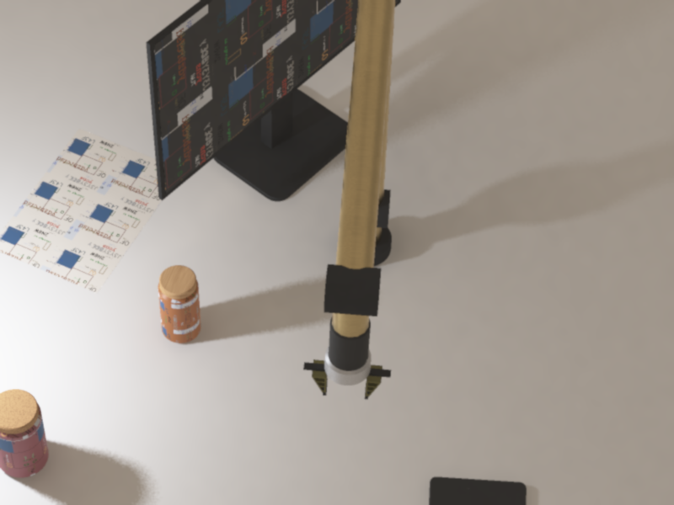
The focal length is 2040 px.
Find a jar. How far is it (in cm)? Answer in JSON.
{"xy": [179, 304], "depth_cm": 324.6}
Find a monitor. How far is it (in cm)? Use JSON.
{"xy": [247, 91], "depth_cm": 337.0}
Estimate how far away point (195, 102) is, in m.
3.25
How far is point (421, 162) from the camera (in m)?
3.58
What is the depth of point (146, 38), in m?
3.75
